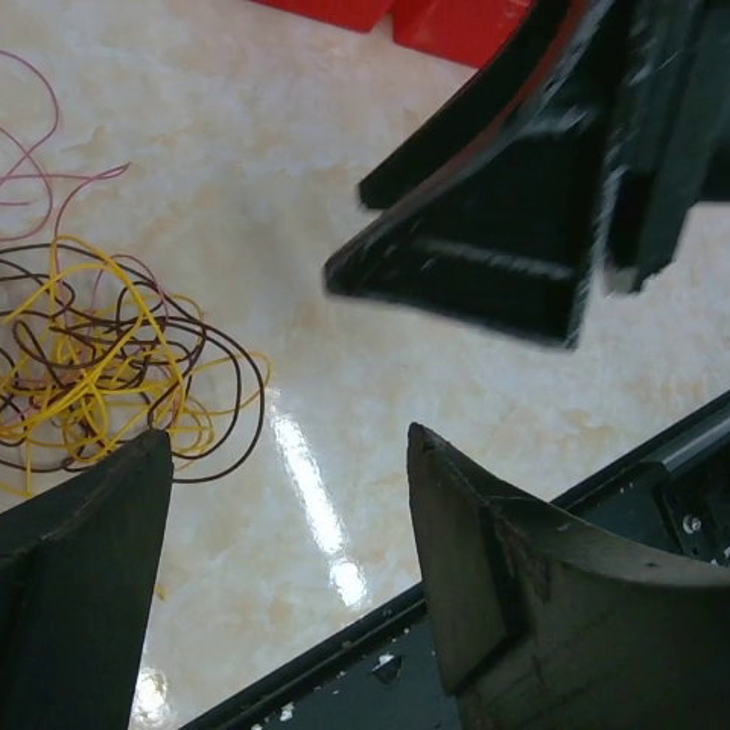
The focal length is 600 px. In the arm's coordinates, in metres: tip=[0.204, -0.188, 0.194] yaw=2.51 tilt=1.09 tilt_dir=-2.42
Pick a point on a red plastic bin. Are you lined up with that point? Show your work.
Red plastic bin: at (466, 31)
Spot straight below the gripper: (162, 458)
Gap right in the image ≈ 0.183 m
Gap up in the image ≈ 0.279 m
Image right, in the arm's axes = (cos(yaw), sin(yaw)) = (cos(2.51), sin(2.51)) = (-0.807, 0.590)
Image up, in the arm's axes = (-sin(yaw), cos(yaw)) = (-0.590, -0.807)
Move = gap right · image right + gap up · image up = 0.183 · (-0.807, 0.590) + 0.279 · (-0.590, -0.807) = (-0.312, -0.117) m
New position = tip + move = (0.204, -0.188) + (-0.312, -0.117) = (-0.108, -0.305) m
Distance to move = √((-0.312)² + (-0.117)²) = 0.333 m
Lined up (within 0.02 m)? 0.333 ≥ 0.02, so no
